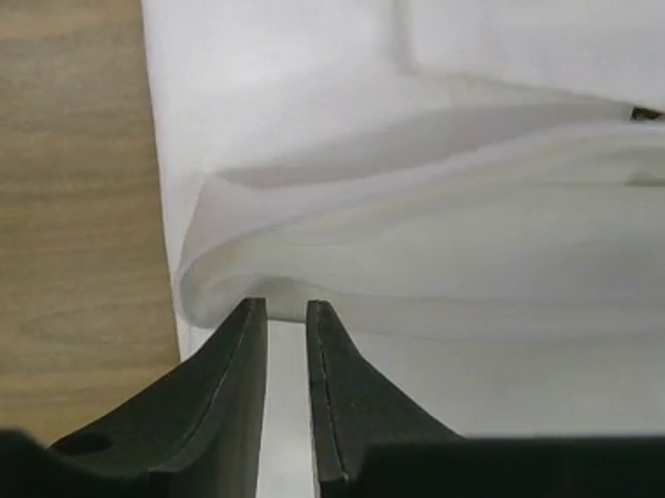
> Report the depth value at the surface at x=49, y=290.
19.1cm
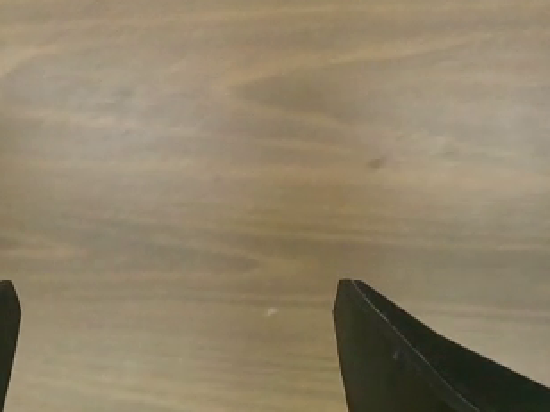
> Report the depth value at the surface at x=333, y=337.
29.7cm
